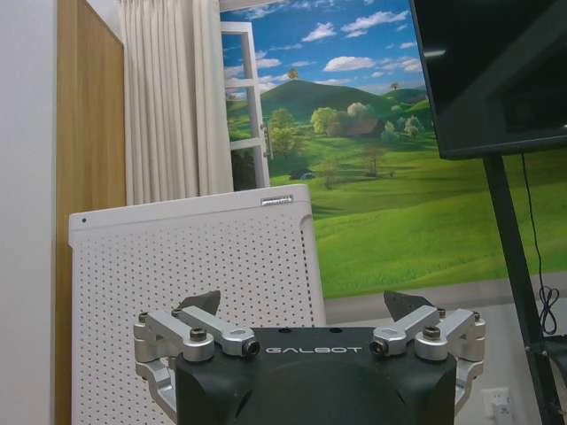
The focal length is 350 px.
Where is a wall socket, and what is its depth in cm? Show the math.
Position in the image: (493, 396)
Edge pixels: (484, 404), (510, 399)
Size in the image = sqrt((510 - 484)**2 + (404 - 399)**2) = 26 px
Actual size ~ 8.0 cm
Distance from the camera = focal length * actual size / size in the image = 350 * 8.0 / 26 = 107.7 cm
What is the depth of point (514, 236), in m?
1.054
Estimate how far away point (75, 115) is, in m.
0.969
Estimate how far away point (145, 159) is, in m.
1.204
